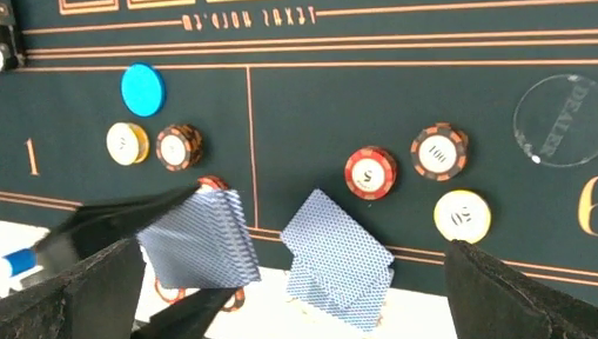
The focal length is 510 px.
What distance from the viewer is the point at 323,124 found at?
1.417 feet

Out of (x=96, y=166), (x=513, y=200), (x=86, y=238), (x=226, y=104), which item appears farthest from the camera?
(x=96, y=166)

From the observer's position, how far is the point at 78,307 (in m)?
0.108

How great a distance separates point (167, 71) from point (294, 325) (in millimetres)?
273

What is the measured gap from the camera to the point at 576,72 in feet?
1.114

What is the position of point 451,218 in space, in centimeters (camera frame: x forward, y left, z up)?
(38.0, -11.5, -3.7)

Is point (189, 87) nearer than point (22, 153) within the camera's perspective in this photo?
Yes

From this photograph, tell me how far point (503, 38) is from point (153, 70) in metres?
0.316

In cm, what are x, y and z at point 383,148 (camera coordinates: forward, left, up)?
(41.3, -6.9, 1.6)

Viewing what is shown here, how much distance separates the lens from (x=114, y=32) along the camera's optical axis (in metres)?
0.510

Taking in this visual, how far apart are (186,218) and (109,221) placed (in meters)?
0.059

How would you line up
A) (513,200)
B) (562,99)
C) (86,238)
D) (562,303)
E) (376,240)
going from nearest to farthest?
(562,303) < (86,238) < (562,99) < (513,200) < (376,240)

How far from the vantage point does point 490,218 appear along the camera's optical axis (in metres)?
0.372

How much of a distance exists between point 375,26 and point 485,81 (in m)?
0.093

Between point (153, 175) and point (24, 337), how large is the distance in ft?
1.488

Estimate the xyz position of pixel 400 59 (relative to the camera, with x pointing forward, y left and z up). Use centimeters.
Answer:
(39.1, -7.8, 8.4)

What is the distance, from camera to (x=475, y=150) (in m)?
0.381

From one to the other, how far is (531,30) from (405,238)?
184 millimetres

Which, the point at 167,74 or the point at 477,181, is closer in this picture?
the point at 477,181

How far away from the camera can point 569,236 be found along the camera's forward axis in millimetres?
364

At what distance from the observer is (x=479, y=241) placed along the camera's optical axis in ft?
1.292

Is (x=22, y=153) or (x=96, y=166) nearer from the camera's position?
(x=96, y=166)

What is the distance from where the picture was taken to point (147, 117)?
1.688 ft
